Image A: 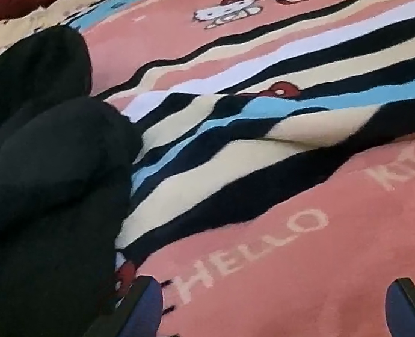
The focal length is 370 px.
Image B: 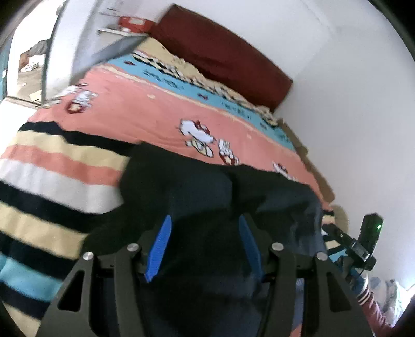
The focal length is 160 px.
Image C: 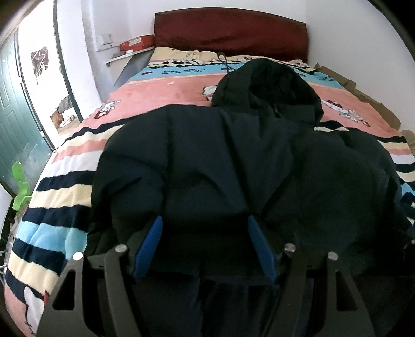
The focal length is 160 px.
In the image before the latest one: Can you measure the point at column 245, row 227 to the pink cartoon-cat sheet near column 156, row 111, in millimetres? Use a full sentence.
The pink cartoon-cat sheet near column 156, row 111 lies at a distance from the point at column 245, row 227 of about 514 mm.
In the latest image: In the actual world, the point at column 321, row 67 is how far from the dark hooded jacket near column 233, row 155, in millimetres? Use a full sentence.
The distance separating the point at column 321, row 67 and the dark hooded jacket near column 233, row 155 is roughly 1626 mm.
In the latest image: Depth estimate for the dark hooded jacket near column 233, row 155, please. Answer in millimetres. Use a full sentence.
The dark hooded jacket near column 233, row 155 sits 129 mm from the camera.
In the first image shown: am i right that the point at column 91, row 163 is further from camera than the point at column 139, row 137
No.
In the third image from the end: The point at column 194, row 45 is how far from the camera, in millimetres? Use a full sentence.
The point at column 194, row 45 has a depth from the camera of 641 mm.
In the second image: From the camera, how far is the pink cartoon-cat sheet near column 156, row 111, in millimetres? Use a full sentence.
The estimated depth of the pink cartoon-cat sheet near column 156, row 111 from the camera is 502 mm.
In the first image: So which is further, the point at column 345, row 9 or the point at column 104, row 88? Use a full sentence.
Measured from the camera, the farther of the point at column 345, row 9 and the point at column 104, row 88 is the point at column 104, row 88.
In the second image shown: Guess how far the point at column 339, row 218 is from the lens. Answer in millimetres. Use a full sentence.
The depth at the point at column 339, row 218 is 771 mm.
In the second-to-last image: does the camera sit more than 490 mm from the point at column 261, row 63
Yes.
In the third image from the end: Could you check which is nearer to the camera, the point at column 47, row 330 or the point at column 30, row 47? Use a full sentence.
The nearer to the camera, of the point at column 47, row 330 and the point at column 30, row 47, is the point at column 47, row 330.
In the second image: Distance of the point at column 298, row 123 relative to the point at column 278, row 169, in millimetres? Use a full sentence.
The estimated distance from the point at column 298, row 123 to the point at column 278, row 169 is 845 mm.
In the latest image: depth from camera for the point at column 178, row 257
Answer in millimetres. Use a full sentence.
Seen from the camera, the point at column 178, row 257 lies at a depth of 107 mm.
